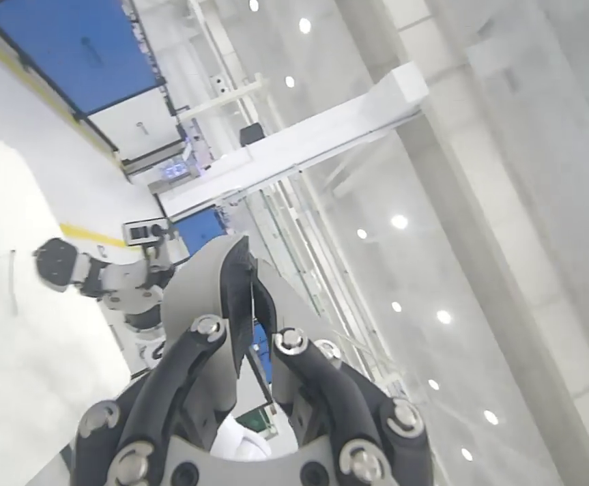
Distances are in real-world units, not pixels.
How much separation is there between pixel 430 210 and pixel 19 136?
368.7 cm

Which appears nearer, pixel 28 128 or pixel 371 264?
pixel 28 128

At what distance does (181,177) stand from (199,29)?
7.265 feet

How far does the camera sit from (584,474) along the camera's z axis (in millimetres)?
3292

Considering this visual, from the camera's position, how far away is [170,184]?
324.2 cm

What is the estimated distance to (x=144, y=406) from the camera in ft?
0.207

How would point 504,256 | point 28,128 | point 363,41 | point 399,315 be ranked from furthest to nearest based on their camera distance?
point 399,315, point 363,41, point 504,256, point 28,128

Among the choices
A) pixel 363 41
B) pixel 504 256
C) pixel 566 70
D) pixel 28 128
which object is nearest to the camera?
pixel 28 128

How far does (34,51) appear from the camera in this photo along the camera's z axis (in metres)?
1.402

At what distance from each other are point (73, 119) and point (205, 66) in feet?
8.751

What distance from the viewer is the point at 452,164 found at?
317.5cm

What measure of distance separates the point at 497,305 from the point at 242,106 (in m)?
3.933

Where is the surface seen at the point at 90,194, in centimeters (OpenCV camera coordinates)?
(-129.1, -30.6, 170.8)

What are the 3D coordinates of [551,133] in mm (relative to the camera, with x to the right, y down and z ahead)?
(1900, -845, 2698)

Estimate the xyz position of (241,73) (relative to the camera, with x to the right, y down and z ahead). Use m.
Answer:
(-0.842, -2.540, 4.437)

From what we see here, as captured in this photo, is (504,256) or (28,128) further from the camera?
(504,256)

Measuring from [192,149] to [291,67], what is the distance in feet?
6.001

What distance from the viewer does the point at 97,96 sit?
185.1cm

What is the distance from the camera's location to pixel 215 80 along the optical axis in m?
4.046

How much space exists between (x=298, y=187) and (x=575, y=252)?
3.169m

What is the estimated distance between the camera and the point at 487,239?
322.7 centimetres

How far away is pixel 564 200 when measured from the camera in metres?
2.781

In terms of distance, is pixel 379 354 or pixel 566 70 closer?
pixel 566 70
